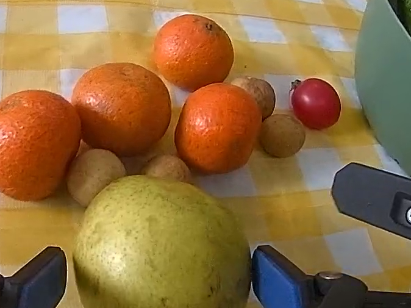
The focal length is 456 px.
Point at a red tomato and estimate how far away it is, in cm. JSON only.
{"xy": [315, 103], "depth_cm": 25.3}
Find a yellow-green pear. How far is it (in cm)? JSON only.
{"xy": [163, 268], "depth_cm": 12.4}
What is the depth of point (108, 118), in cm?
19.7
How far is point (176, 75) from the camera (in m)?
0.247
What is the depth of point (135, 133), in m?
0.201
